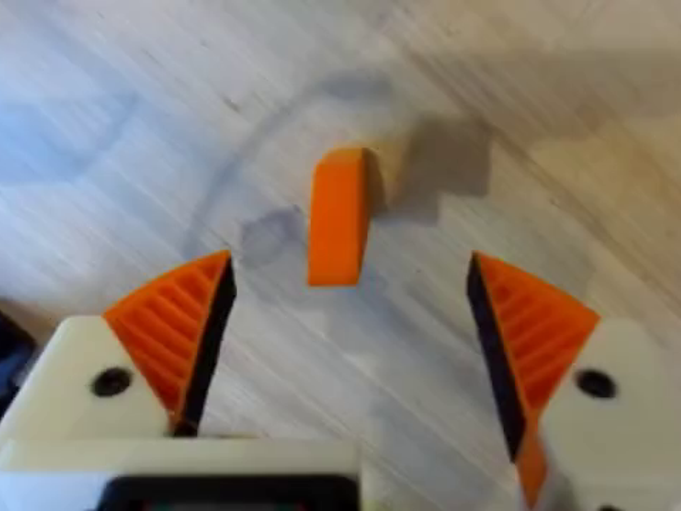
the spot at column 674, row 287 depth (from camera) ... 274 mm
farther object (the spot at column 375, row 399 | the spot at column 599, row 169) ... the spot at column 375, row 399
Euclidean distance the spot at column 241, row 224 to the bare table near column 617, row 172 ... 196 mm
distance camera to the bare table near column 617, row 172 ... 258 mm
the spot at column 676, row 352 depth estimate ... 286 mm
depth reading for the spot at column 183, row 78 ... 263 mm
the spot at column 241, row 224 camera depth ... 285 mm
